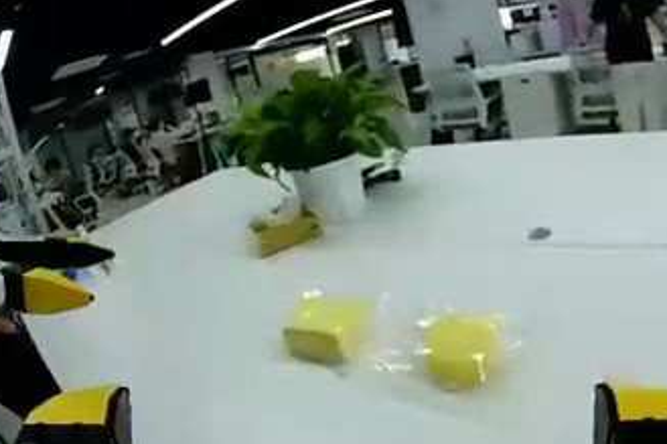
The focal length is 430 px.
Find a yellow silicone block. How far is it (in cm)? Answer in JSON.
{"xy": [325, 331], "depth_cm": 45.8}
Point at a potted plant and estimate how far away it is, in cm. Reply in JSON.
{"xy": [311, 130], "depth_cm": 76.3}
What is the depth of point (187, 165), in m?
5.275
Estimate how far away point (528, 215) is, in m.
0.686
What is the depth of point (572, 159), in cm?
89.5
